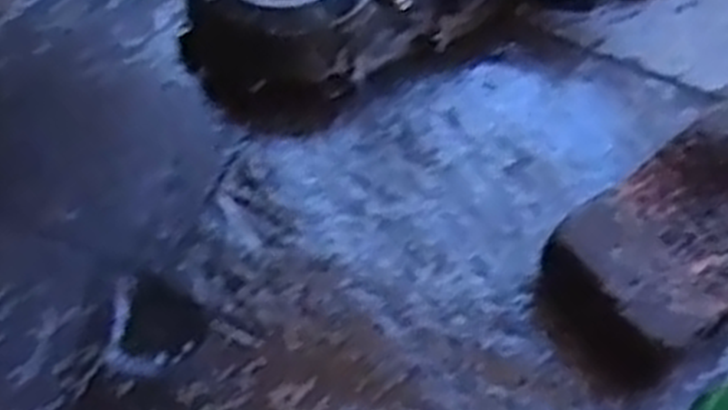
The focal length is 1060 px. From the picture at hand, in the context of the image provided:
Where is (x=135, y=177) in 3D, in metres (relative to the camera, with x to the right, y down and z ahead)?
(-0.152, -0.019, 0.714)

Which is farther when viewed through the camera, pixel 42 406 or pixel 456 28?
pixel 456 28

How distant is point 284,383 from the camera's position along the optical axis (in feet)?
2.127

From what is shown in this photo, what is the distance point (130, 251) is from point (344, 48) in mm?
196

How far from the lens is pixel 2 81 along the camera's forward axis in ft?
2.469

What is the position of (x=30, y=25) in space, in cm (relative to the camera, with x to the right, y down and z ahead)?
(-24.3, -13.2, 77.6)

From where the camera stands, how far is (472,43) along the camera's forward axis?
0.767 metres

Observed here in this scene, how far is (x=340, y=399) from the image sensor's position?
2.116ft

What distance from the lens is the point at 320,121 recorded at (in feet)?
2.426

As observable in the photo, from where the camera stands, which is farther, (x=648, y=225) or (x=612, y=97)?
(x=612, y=97)

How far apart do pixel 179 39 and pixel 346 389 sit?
0.282 m

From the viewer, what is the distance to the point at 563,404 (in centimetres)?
64.4

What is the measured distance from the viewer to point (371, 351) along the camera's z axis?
65.8cm

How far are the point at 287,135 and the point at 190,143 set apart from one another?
6.6 cm

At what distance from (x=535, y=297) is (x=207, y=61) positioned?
27.5cm

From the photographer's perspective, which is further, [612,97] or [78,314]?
[612,97]

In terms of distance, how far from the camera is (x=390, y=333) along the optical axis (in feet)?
2.173

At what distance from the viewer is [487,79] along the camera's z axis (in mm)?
748

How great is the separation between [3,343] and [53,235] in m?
0.076

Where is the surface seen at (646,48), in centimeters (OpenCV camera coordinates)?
(20.8, -11.5, 76.2)

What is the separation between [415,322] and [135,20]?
30.7cm
